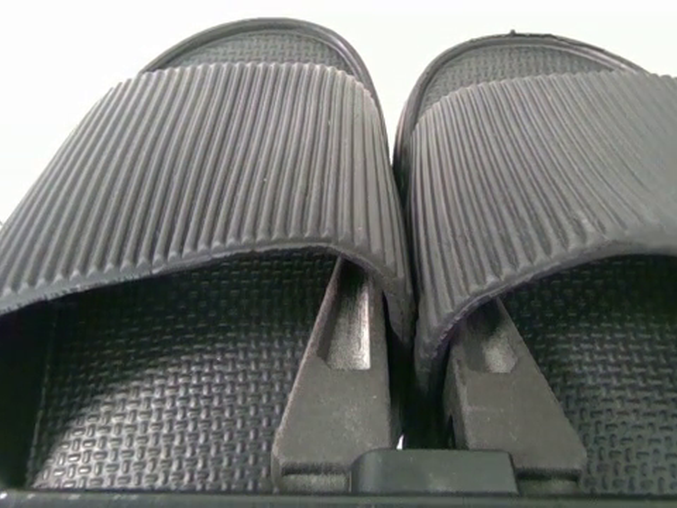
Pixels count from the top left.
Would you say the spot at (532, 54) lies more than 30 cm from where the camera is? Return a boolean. false
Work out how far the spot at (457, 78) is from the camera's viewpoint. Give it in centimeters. 14 cm, roughly.
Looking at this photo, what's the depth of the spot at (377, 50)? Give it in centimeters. That's 35 cm.
